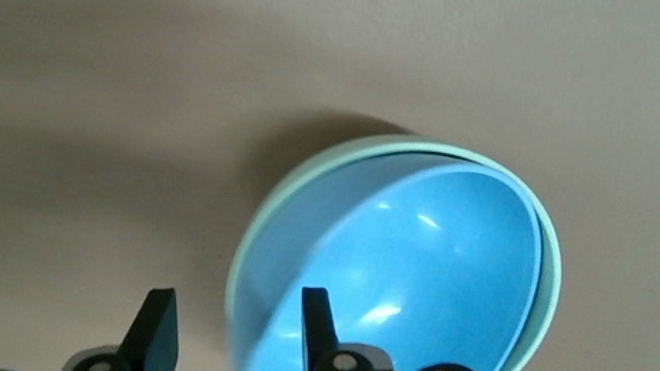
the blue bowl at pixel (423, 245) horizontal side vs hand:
right
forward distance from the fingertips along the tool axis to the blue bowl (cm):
8.7
